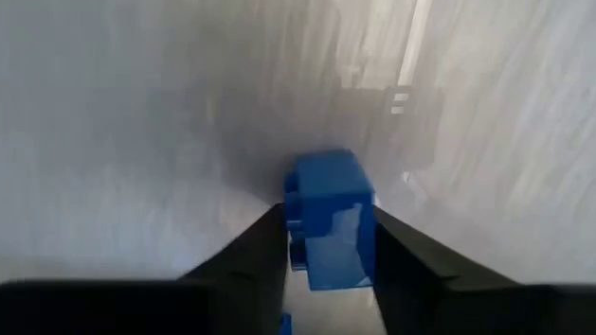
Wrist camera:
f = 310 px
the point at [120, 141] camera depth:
105 mm
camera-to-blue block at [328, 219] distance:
83 mm
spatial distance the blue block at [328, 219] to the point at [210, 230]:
55 mm
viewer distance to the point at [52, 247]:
120 mm
